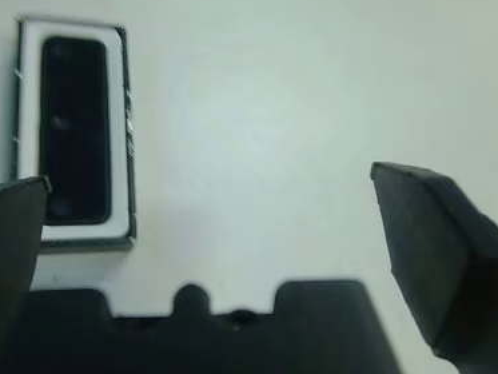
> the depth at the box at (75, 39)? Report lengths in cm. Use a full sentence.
In this image, the depth of the box at (75, 39) is roughly 19.2 cm.
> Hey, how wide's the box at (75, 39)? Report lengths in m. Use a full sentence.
The width across the box at (75, 39) works out to 0.050 m.
